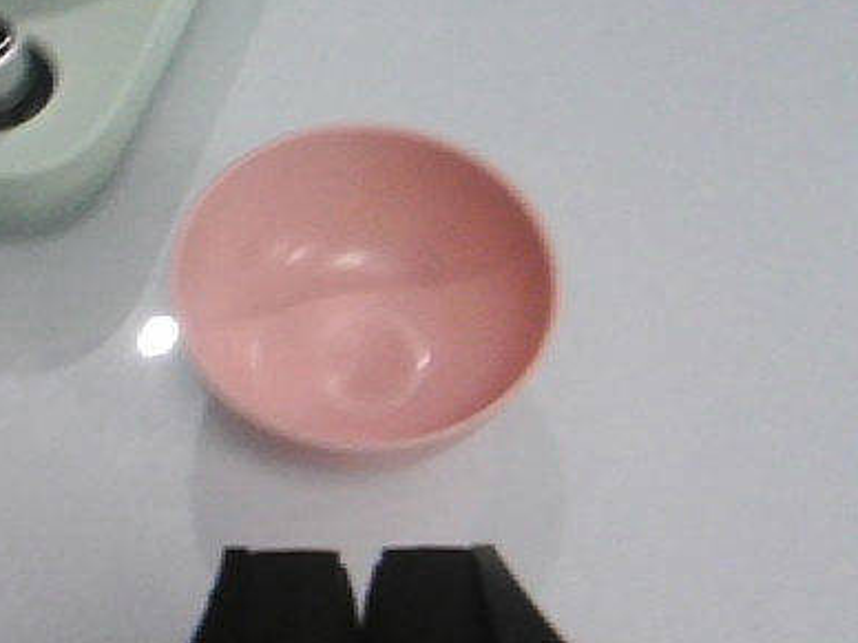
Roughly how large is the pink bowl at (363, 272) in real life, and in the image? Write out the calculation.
Physical span: about 13.2 cm
Opposite edges: (173, 288), (553, 288)
Span in the image = 553 - 173 = 380 px
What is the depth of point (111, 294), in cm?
43.3
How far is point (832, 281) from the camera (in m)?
0.46
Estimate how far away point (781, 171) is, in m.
0.49
